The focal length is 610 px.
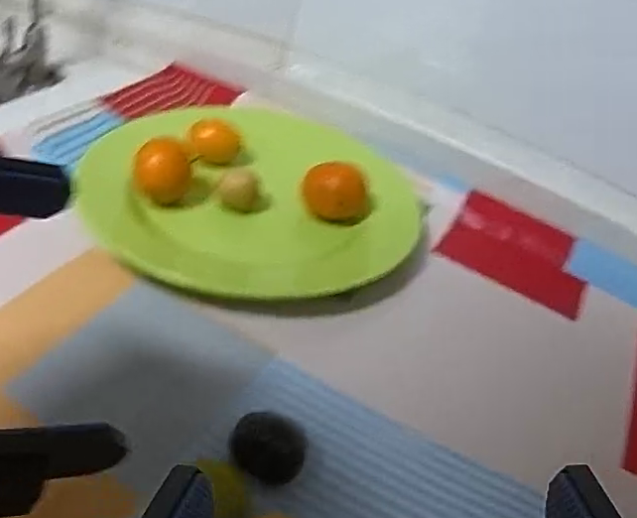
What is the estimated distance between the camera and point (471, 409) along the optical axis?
0.283m

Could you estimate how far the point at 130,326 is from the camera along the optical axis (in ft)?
0.933

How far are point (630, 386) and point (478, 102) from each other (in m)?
0.226

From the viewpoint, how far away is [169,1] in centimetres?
51.8

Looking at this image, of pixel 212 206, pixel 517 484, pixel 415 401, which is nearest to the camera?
pixel 517 484

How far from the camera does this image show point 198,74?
508mm

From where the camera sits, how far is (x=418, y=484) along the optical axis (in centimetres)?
24.2

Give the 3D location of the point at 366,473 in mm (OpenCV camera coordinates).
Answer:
(19, 89, 242)

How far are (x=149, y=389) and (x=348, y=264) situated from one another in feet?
0.432

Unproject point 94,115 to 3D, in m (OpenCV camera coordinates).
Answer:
(-0.170, -0.110, 0.433)

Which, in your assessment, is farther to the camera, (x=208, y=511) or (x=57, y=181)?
(x=57, y=181)

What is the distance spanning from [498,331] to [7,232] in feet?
0.947

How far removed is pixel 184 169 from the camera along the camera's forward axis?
0.350 metres

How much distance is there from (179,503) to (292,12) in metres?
0.437

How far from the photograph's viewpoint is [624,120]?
37.4cm

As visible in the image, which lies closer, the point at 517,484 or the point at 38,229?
the point at 517,484

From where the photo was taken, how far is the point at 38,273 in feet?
0.989

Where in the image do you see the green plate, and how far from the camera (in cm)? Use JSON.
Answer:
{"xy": [271, 272], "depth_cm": 32.4}
